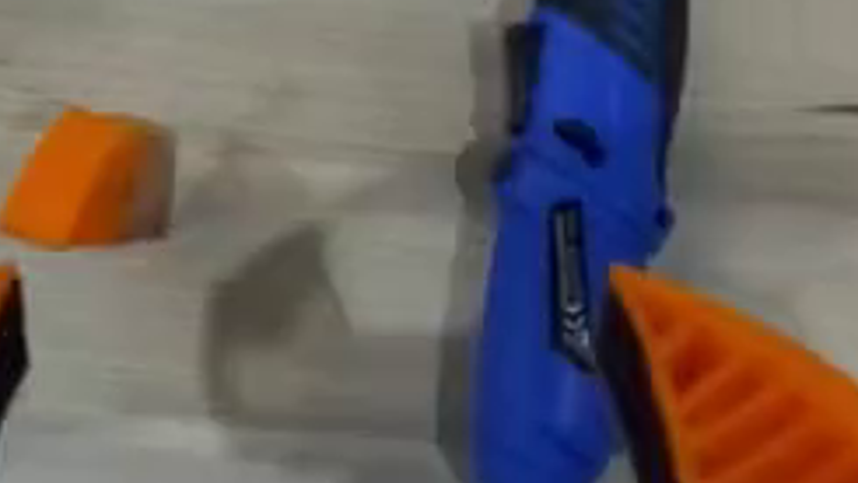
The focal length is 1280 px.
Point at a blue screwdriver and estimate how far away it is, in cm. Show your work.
Pixel: (597, 47)
Edge pixels: (497, 216), (668, 234)
Size in pixels = sqrt((668 - 497)**2 + (234 - 216)**2) = 172 px
True size ~ 5.1 cm
Depth = focal length * true size / size in pixels = 1280 * 5.1 / 172 = 38.0 cm
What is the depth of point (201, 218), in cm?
41.8
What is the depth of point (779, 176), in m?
0.406
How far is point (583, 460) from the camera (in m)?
0.370
